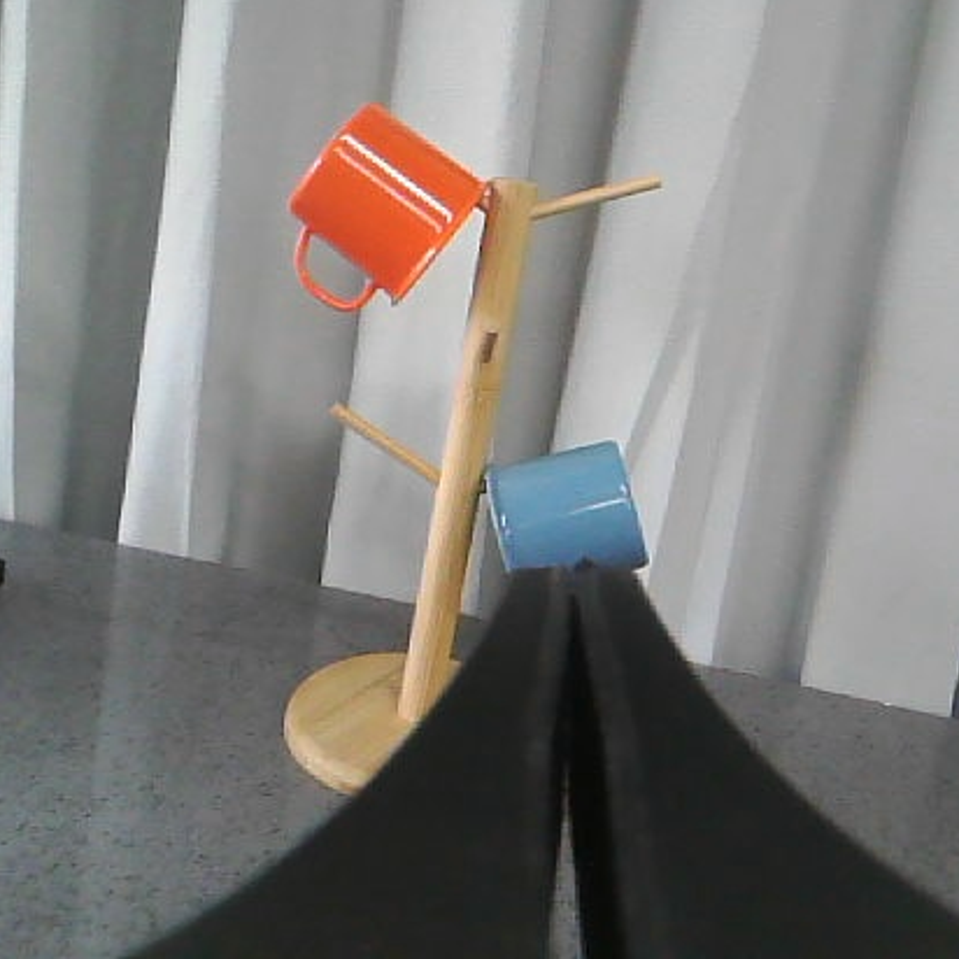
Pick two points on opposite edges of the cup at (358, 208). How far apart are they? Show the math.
Physical size ≈ 6.8 cm
Opposite edges: (307, 171), (429, 260)
Size in the image = √((429 − 307)² + (260 − 171)²) = 151 px
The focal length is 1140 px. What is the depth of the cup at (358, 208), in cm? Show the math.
Depth = focal length × physical size / size in the image = 1140 × 6.8 / 151 = 51.3 cm
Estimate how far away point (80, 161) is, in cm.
71.3
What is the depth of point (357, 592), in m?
0.746
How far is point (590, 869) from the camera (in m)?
0.091
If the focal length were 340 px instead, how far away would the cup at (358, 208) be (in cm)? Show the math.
Depth = focal length × physical size / size in the image = 340 × 6.8 / 151 = 15.3 cm
